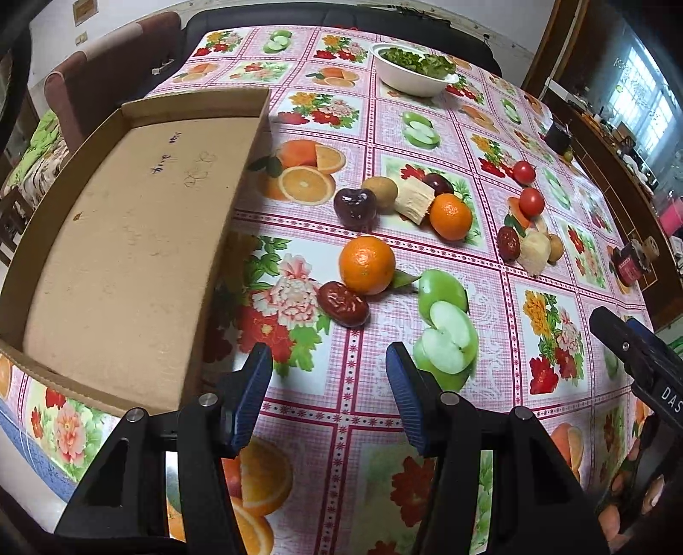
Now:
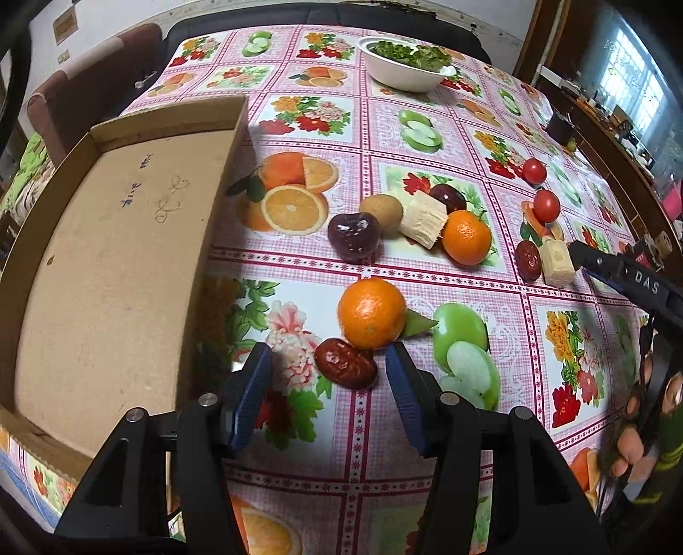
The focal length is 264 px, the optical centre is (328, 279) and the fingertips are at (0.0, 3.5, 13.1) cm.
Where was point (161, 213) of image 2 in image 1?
[190, 180]
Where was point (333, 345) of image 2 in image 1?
[333, 285]
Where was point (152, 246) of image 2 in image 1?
[181, 207]
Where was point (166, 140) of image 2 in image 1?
[194, 122]
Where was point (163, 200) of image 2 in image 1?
[191, 170]
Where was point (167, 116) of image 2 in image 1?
[196, 100]
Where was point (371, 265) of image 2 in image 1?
[368, 233]
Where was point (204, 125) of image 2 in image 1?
[231, 111]
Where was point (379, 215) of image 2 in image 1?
[376, 191]
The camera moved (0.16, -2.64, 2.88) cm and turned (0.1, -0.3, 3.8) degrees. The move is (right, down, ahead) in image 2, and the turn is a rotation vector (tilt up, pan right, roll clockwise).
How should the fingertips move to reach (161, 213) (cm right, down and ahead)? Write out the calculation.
Same point in image 1: (190, 180)
Lens distortion: too large to triangulate
Depth by eye ≈ 15.8 cm
Right of the camera ≈ -12.0 cm
Down from the camera ≈ -4.8 cm
Offset = (right, down, depth) - fingertips = (-12.0, -4.8, 15.8) - (0.0, 3.5, 13.1) = (-12.0, -8.3, 2.7) cm
Between the fingers? no
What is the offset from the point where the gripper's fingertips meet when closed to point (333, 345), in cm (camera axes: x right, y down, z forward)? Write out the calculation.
Same point in image 1: (333, 285)
Lens distortion: small
Without the rotation = (333, 285) rotated by (-0.1, 0.3, -3.8) degrees = (335, 285)
Shift in y = 285 - 345 = -60 px
Pixels from centre = 285 - 279 = 6 px
Depth = (focal length × move down - pixels from centre × move ahead) / shift = (264 × (-2.64) - 6 × 2.88) / (-60) = (-696.96 - 17.28) / (-60) = -714.24 / (-60) = 11.9 cm
Right of the camera = (x - centre x) × depth / focal length = (333 - 328) × 11.9 / 264 = 0.2 cm
Down from the camera = (y - centre y) × depth / focal length = (345 - 279) × 11.9 / 264 = 3.0 cm
Offset = (right, down, depth) - fingertips = (0.2, 3.0, 11.9) - (0.0, 3.5, 13.1) = (0.2, -0.5, -1.2) cm
Between the fingers? yes
